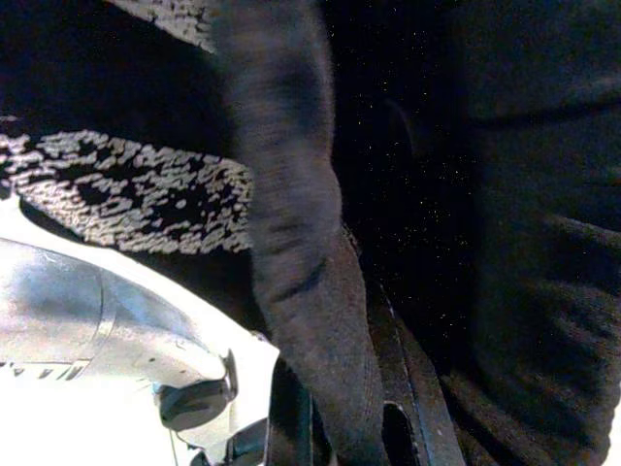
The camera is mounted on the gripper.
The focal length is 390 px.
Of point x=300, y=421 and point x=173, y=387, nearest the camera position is point x=300, y=421.
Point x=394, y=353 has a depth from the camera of 7 cm.
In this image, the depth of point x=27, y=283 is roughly 25 cm.
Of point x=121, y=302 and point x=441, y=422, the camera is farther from point x=121, y=302.
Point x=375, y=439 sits 6 cm from the camera.
